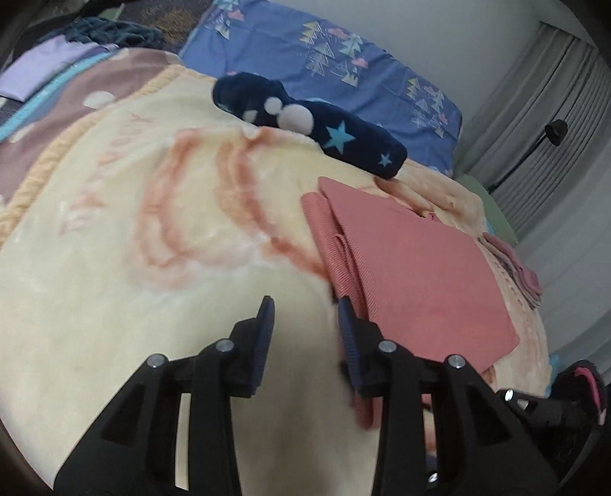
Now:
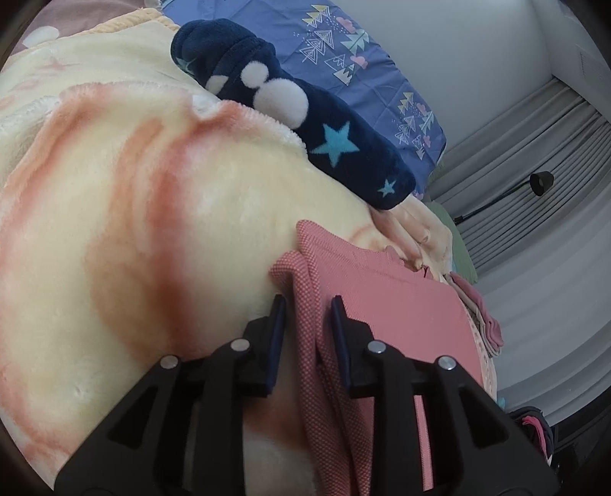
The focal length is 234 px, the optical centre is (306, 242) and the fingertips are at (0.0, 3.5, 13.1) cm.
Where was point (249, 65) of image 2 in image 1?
[268, 100]
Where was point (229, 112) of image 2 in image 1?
[264, 133]
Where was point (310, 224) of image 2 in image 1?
[326, 178]
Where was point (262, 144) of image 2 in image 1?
[288, 147]
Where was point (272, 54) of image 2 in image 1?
[281, 89]
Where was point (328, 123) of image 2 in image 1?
[329, 125]
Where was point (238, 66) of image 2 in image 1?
[261, 103]
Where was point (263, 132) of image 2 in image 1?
[287, 140]
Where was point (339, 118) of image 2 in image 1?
[335, 119]
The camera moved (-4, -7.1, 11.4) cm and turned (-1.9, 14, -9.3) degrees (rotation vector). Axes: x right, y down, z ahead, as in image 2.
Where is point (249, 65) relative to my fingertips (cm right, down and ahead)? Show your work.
In image 1: (268, 100)
Lens distortion: too large to triangulate
Depth by eye ~ 18.4 cm
Right of the camera ~ -5.8 cm
Down from the camera ~ -18.2 cm
From the fingertips = (right, down, depth) - fingertips = (-5.8, -18.2, 18.4) - (0.0, 3.5, 13.1) = (-5.8, -21.7, 5.3) cm
Between the fingers? no
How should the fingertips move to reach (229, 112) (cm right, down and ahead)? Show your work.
In image 1: (264, 133)
Lens distortion: too large to triangulate
Depth by eye ~ 14.3 cm
Right of the camera ~ -5.5 cm
Down from the camera ~ -9.3 cm
From the fingertips = (right, down, depth) - fingertips = (-5.5, -9.3, 14.3) - (0.0, 3.5, 13.1) = (-5.5, -12.8, 1.2) cm
Between the fingers? no
